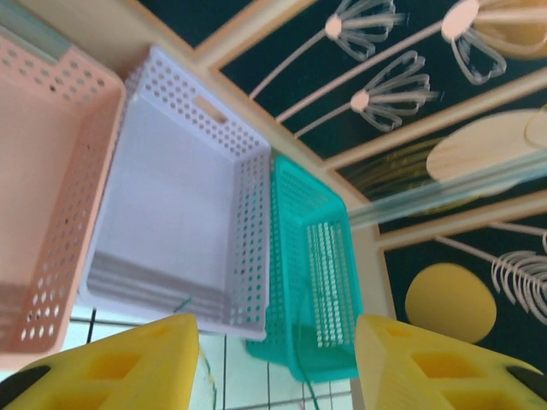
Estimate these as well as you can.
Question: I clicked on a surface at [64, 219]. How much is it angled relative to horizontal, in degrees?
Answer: 86 deg.

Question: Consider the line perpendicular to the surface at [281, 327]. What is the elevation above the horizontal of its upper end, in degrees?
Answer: 23 deg.

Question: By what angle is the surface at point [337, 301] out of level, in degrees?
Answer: 79 deg.

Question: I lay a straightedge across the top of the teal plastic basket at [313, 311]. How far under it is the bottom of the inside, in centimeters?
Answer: 10.4cm.

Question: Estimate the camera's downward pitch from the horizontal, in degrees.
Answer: 32 deg.

